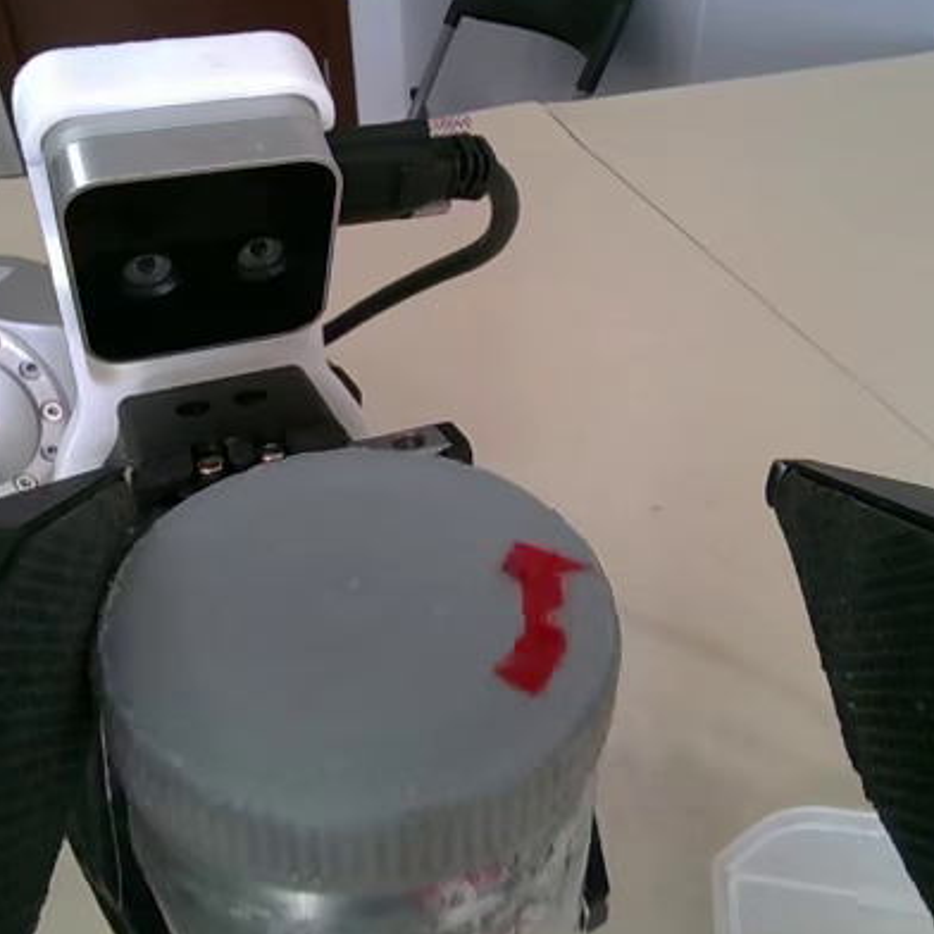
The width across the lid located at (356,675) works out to 4.3 centimeters.
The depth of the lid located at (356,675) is 7.6 centimeters.
